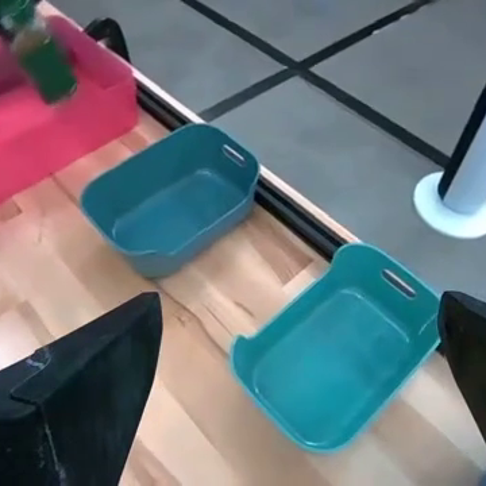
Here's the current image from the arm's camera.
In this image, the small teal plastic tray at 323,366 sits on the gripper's right.
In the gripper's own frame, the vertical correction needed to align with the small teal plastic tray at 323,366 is 17 cm down.
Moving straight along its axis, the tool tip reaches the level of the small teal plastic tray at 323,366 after 21 cm.
